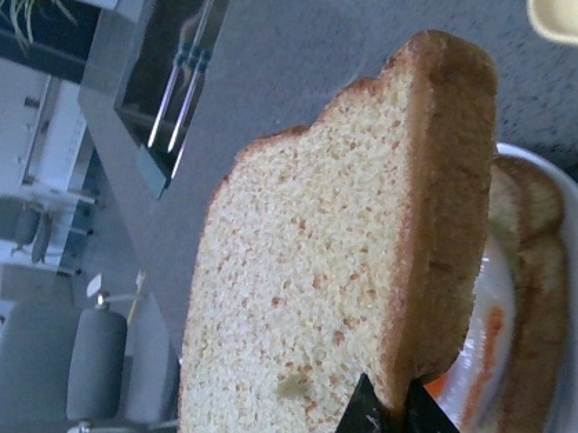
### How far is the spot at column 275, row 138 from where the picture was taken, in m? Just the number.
0.168

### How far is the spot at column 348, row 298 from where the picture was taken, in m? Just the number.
0.108

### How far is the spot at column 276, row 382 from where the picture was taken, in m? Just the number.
0.133

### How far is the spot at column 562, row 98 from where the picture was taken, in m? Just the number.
0.235

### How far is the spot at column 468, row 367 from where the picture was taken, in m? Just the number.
0.178

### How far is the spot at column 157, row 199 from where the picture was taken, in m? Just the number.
0.819

